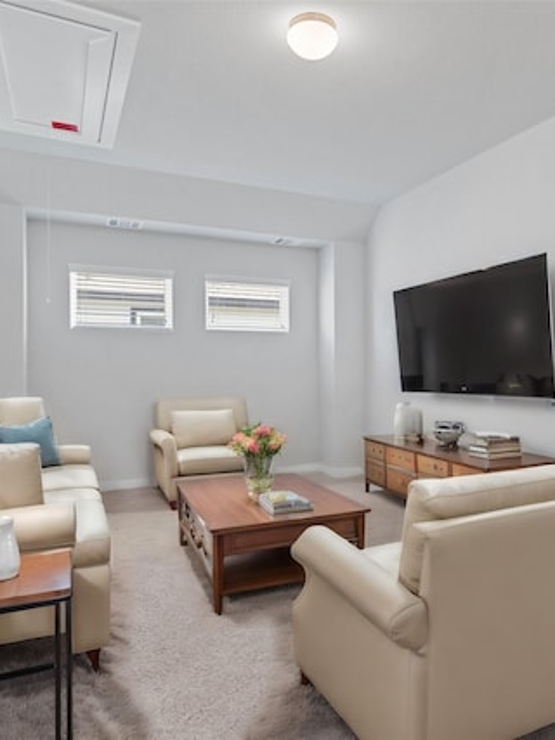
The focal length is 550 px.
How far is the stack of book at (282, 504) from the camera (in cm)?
301.4
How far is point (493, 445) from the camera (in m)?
3.799
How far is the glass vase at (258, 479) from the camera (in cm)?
326.0
